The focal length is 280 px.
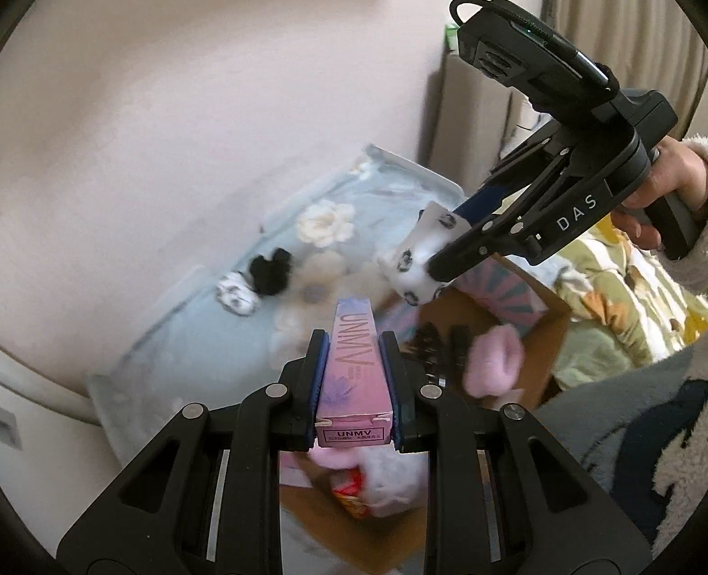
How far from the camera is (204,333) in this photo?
335 millimetres

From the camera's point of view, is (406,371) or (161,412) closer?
(406,371)

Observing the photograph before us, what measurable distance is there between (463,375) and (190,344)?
0.36 metres

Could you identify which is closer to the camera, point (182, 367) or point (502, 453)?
point (502, 453)

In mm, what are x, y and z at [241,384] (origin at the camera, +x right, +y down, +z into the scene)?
(-139, 120, 306)

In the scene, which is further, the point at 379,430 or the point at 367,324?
the point at 367,324

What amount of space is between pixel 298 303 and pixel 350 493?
0.26 metres

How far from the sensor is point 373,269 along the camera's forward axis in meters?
0.45

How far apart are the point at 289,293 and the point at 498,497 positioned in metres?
0.38

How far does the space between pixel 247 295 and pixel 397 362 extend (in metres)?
0.30

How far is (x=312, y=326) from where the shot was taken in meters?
0.37

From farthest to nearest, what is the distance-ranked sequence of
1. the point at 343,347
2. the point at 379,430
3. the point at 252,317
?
1. the point at 252,317
2. the point at 343,347
3. the point at 379,430

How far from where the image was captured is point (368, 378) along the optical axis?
92mm

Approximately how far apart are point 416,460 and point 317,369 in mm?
195

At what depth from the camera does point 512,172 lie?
0.19m

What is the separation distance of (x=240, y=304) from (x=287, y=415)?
30.6 centimetres

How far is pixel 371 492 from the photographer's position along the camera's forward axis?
211mm

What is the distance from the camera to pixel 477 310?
37.2cm

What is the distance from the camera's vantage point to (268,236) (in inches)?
18.06

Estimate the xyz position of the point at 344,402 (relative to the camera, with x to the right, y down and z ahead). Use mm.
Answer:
(-3, 36, 81)

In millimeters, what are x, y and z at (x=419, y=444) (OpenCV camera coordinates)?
(19, 45, 68)

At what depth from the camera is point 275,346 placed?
0.34 meters

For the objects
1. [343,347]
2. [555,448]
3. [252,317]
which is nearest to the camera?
[555,448]
